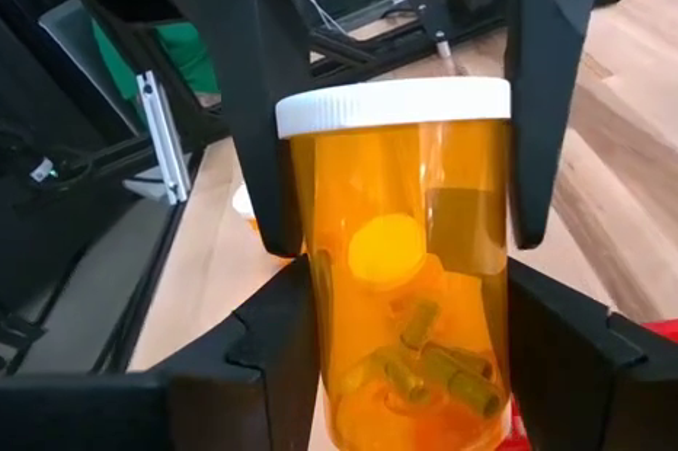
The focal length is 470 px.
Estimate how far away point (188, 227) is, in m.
0.449
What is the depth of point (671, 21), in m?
0.415
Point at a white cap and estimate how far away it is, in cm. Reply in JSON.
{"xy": [443, 99], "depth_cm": 7.4}
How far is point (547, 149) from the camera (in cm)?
8.3
